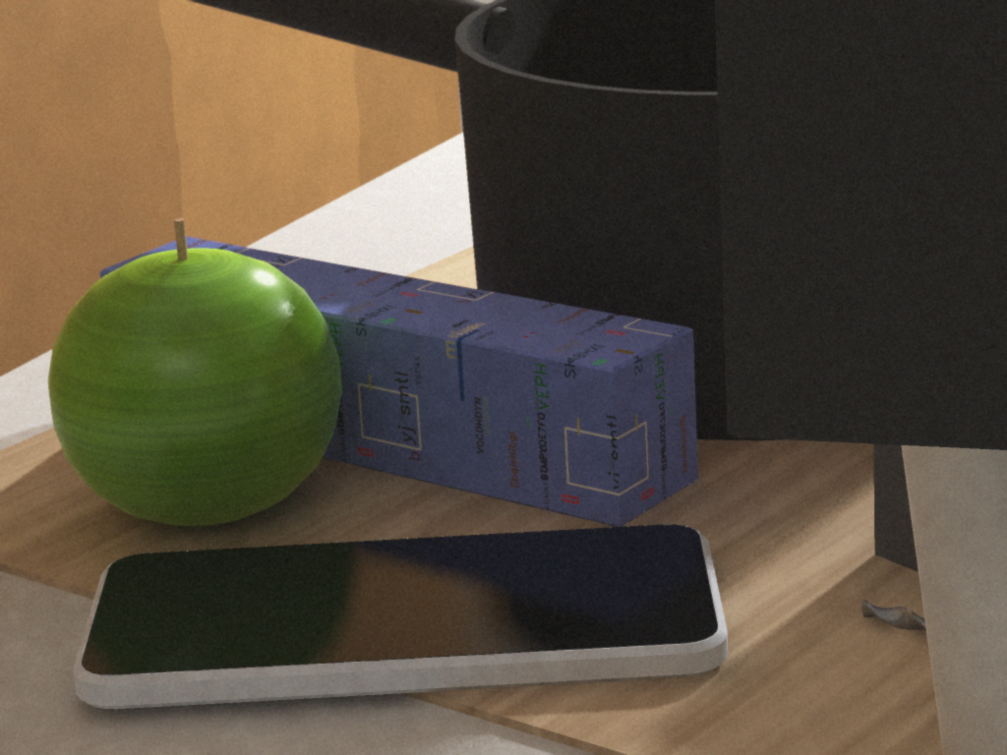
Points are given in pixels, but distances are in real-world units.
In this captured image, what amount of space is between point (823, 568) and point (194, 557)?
15.0 cm

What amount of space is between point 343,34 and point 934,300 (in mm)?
408

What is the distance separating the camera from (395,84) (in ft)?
4.574

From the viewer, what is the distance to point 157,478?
0.673 m

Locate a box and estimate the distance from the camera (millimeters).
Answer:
(502, 390), 697 millimeters

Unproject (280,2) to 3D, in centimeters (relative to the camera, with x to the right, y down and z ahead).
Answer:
(-6.7, -11.3, 83.6)

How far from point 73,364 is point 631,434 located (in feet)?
0.451

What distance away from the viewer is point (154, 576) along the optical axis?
0.655 m

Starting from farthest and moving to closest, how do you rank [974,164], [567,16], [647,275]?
1. [567,16]
2. [647,275]
3. [974,164]

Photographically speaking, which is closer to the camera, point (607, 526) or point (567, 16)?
point (607, 526)

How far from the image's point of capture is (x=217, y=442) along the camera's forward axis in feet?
2.196

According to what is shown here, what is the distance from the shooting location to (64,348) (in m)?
0.684

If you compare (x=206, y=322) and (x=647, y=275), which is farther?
(x=647, y=275)

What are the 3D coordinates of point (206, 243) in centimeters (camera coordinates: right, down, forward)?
(-8.4, -3.8, 79.0)

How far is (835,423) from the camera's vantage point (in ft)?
1.524

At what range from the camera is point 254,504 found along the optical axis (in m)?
0.688

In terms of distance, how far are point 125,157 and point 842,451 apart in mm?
545

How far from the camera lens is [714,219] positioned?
2.354 ft
